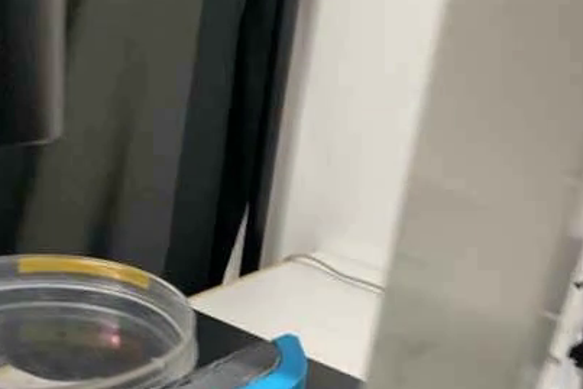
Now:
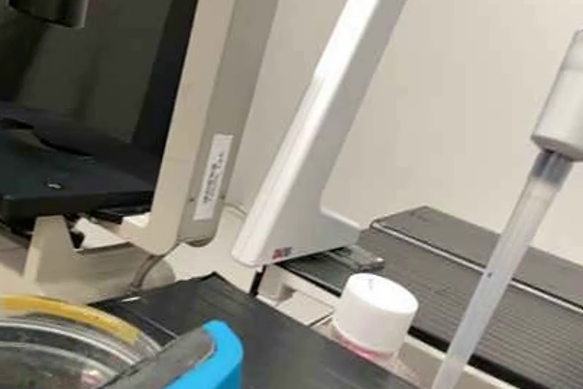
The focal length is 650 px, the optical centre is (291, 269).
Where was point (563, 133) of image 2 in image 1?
out of view
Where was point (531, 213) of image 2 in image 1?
out of view
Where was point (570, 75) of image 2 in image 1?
out of view
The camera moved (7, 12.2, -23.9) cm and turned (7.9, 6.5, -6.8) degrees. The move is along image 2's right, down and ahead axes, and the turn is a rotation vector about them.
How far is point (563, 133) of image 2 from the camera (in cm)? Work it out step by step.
In image 1: out of view, so can't triangulate
Estimated depth ≈ 30.7 cm
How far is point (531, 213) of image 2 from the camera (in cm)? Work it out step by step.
In image 1: out of view, so can't triangulate
Estimated depth ≈ 31.6 cm
